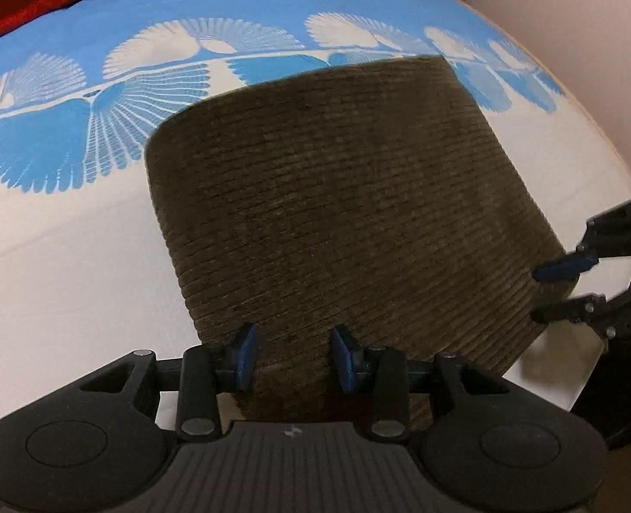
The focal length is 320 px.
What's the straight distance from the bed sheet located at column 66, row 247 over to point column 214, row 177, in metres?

roughly 0.134 m

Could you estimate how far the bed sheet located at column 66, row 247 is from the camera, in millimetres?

roughly 183 mm

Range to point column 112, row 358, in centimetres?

roughly 16.1 cm

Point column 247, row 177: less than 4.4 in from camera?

no

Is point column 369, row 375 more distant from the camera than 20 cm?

no

